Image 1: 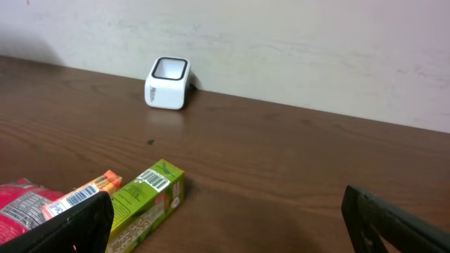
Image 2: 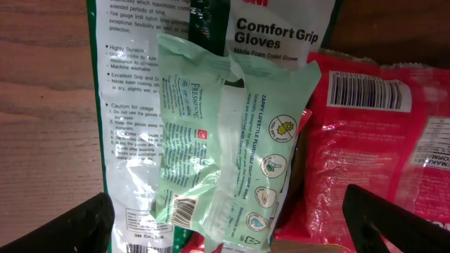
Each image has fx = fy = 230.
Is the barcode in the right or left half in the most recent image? right
